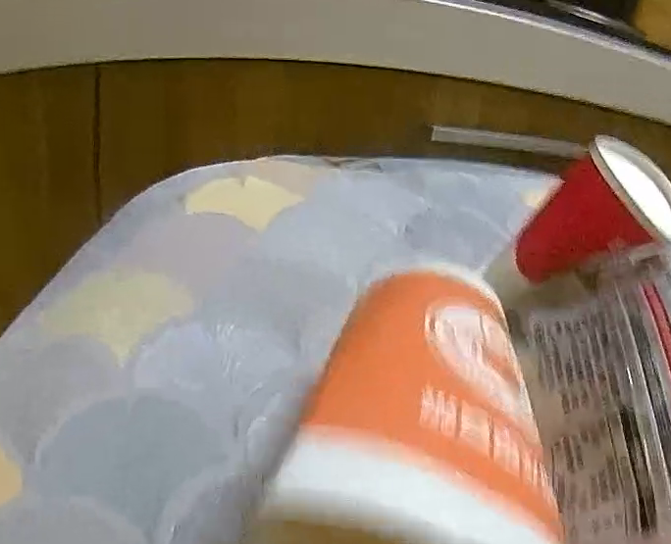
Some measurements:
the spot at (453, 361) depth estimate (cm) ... 12
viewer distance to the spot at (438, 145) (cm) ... 43
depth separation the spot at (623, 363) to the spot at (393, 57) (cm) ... 21
